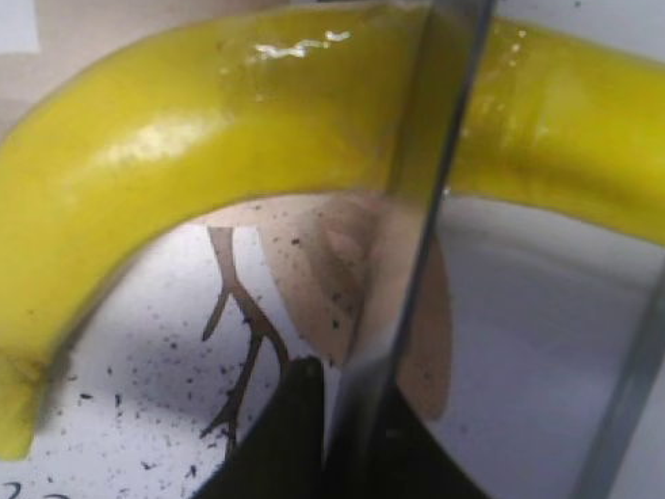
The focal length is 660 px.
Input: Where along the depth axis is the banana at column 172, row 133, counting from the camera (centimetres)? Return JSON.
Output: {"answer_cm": 10.8}
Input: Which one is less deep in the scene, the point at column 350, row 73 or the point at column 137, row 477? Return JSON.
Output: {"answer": "point at column 350, row 73"}
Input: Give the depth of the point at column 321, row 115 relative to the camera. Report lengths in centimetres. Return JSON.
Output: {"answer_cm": 10.9}
